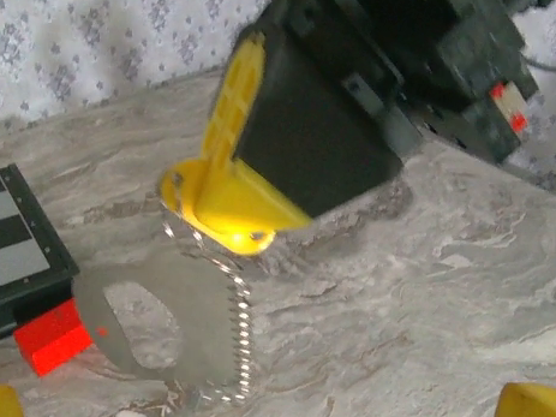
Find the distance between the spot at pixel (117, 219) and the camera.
Around 48.8 centimeters.
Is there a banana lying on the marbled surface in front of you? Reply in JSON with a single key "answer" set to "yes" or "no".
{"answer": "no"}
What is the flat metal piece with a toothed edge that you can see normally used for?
Cutting or sawing material
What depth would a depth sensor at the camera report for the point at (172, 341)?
Around 37.9 centimeters.
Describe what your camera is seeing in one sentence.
A black and yellow device sits above a grey marbled surface, with a flat grey toothed metal piece, a bright red block and part of a dark boxy object to the left, and a floral-patterned covering behind.
